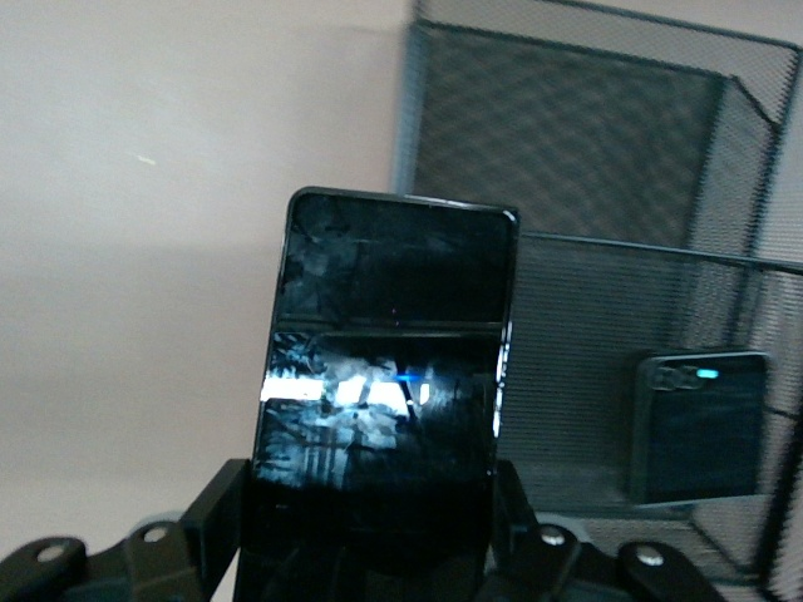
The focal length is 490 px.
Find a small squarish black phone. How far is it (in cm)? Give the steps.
Location: (698, 428)
Edge pixels: (693, 499), (701, 353)
Span in the image = √((701 - 693)² + (499 - 353)²) = 146 px
Actual span ≈ 7.7 cm
Distance from the camera = focal length × actual span / span in the image = 490 × 7.7 / 146 = 25.8 cm
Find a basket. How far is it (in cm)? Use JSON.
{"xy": [591, 139], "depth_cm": 35.6}
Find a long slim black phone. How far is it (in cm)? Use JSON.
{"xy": [389, 337], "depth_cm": 15.7}
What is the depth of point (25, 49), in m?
0.307
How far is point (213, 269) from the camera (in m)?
0.344
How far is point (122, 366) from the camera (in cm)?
34.9
